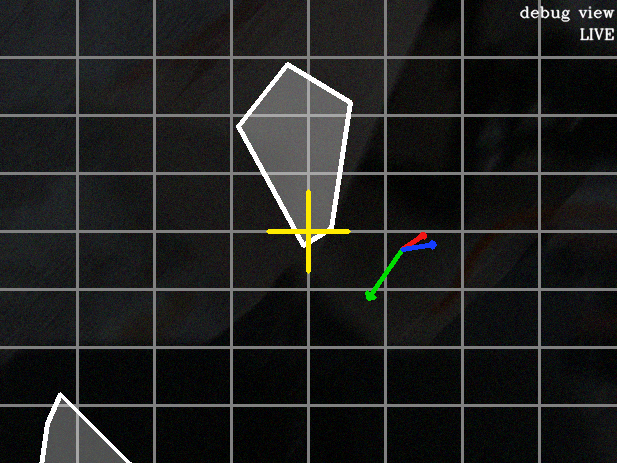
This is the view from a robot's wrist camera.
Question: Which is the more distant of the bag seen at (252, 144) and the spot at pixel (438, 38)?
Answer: The spot at pixel (438, 38)

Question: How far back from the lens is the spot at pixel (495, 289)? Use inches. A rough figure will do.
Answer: 24 inches

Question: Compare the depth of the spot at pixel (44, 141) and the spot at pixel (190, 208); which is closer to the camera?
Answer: The spot at pixel (190, 208)

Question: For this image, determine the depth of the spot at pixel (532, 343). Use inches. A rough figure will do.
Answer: 26 inches

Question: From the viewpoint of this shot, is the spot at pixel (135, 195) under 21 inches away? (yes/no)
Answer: Yes

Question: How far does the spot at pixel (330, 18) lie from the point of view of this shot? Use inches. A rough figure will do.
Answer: 5 inches

